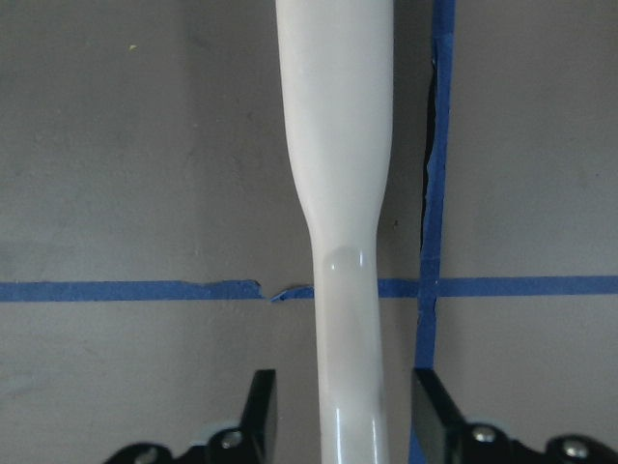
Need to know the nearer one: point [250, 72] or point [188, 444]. Going with point [250, 72].
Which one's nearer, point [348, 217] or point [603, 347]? I'd say point [348, 217].
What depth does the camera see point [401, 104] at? Maybe 20.2 cm.
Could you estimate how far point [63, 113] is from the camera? About 19.8 cm.
